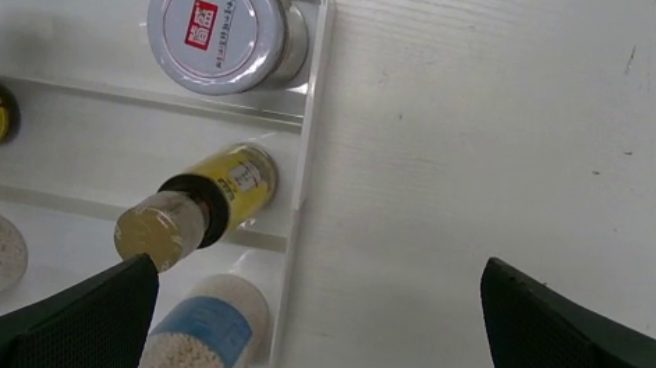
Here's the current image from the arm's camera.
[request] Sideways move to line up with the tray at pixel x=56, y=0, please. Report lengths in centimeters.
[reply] About 17.7 cm to the left.
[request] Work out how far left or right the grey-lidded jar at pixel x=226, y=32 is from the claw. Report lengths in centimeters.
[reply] Roughly 4.7 cm to the left.
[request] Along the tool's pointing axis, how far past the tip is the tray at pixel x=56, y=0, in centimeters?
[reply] Approx. 23.8 cm.
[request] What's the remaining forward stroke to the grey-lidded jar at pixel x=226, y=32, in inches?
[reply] 5.4 in forward.
